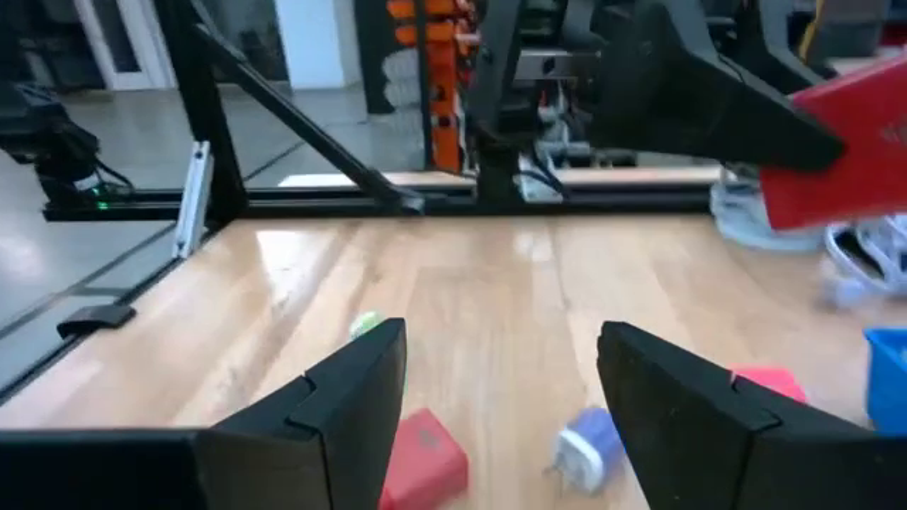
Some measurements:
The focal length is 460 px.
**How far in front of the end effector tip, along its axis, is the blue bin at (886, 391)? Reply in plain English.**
Looking down the gripper's axis, the fingertips are behind the blue bin at (886, 391) by 122 millimeters.

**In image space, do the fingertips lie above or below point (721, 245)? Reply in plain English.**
The fingertips appear below point (721, 245) in the picture.

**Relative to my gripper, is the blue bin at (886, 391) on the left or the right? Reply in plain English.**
To grasp the blue bin at (886, 391), the jaws have to slide right.

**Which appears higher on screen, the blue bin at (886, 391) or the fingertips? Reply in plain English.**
The fingertips are higher in the camera image.

